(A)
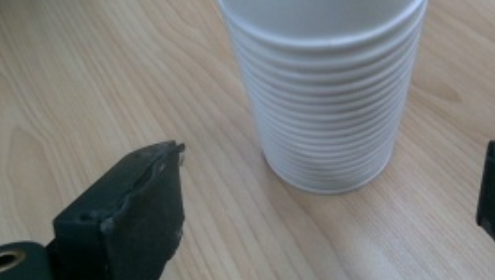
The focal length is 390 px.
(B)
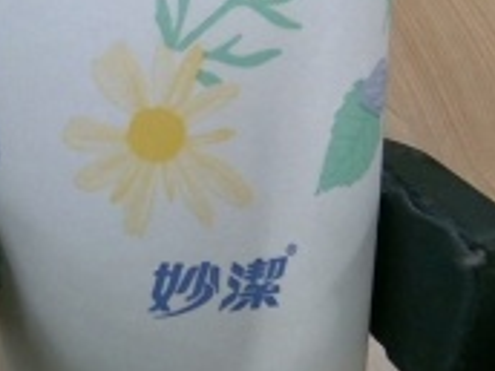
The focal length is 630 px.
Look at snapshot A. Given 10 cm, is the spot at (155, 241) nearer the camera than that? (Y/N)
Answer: Y
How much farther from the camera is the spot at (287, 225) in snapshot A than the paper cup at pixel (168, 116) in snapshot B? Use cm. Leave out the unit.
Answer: 12.6
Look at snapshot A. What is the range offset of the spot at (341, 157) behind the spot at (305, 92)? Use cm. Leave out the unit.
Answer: 3.3
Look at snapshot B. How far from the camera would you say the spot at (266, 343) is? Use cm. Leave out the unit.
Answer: 7.4
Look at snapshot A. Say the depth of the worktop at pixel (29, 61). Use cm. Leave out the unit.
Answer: 29.1
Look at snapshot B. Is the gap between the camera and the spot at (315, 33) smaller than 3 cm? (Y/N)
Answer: N
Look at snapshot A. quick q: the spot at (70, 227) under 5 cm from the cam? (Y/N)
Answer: N
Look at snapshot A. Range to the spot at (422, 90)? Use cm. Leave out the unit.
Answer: 21.8
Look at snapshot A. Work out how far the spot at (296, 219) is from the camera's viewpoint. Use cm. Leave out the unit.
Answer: 19.0
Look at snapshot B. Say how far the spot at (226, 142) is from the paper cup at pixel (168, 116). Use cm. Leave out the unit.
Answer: 0.7
